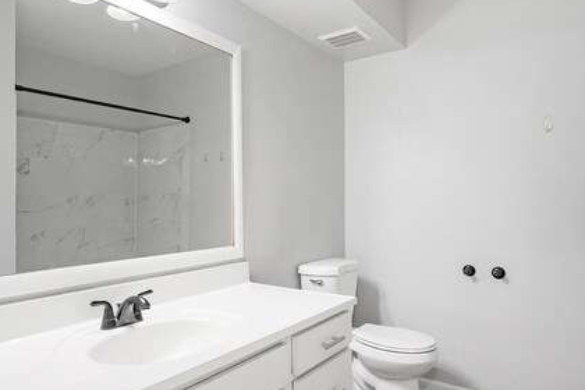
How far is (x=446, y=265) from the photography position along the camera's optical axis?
103 inches

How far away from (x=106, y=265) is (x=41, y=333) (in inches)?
11.7

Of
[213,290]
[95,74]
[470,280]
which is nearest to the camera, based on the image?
[95,74]

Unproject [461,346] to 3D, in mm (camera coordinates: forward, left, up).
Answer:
(2582, -946, -858)

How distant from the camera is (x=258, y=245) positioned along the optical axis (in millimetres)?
2118

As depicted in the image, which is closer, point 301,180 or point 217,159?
point 217,159

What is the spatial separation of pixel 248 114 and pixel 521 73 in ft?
4.87

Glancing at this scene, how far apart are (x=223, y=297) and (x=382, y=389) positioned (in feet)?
3.59

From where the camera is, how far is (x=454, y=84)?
8.55 feet

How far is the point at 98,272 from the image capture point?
1.39 meters

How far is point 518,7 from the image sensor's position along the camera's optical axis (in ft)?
8.05

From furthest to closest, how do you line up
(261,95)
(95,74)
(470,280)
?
(470,280) > (261,95) > (95,74)

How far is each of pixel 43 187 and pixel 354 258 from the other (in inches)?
81.5

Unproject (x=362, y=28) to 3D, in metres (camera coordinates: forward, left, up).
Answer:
(2.42, -0.38, 0.92)

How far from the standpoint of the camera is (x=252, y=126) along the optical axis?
2091mm

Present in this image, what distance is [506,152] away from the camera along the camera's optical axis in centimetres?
246

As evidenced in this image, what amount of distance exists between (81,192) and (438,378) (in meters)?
2.27

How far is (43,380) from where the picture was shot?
2.87 ft

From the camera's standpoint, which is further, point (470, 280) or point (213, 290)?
point (470, 280)

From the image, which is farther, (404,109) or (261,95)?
(404,109)

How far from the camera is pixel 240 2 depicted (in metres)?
2.02

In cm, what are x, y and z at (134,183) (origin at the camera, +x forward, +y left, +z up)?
(154, 59, 4)

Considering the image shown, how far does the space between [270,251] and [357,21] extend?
130 centimetres
